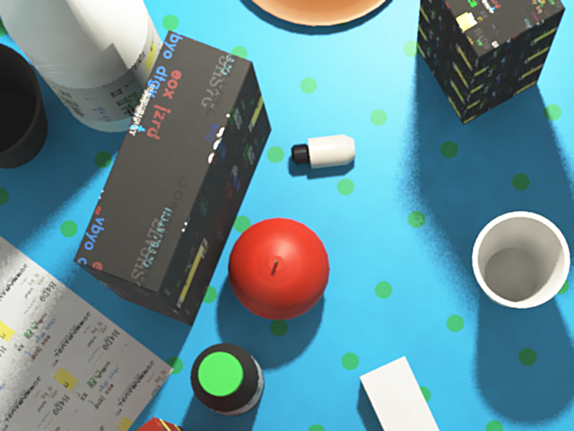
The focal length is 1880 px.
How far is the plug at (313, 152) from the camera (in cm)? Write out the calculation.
Actual size ≈ 4.7 cm
Opposite edges: (291, 155), (353, 148)
Size in pixels = √((353 − 291)² + (155 − 148)²) = 62 px
Distance from the camera = focal length × actual size ÷ size in pixels = 1880 × 4.7 ÷ 62 = 142.5 cm
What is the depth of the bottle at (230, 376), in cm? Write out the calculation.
Actual size ≈ 4.7 cm
Opposite edges: (203, 404), (250, 357)
Size in pixels = √((250 − 203)² + (404 − 357)²) = 66 px
Distance from the camera = focal length × actual size ÷ size in pixels = 1880 × 4.7 ÷ 66 = 133.9 cm
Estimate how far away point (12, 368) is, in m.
1.42
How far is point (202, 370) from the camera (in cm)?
130.0
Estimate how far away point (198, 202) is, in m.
1.22
